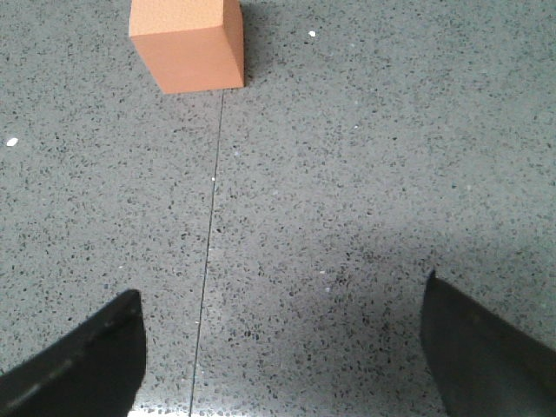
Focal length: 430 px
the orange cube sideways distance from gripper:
5.8 centimetres left.
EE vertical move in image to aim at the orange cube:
Up.
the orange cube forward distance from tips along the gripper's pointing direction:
18.4 centimetres.
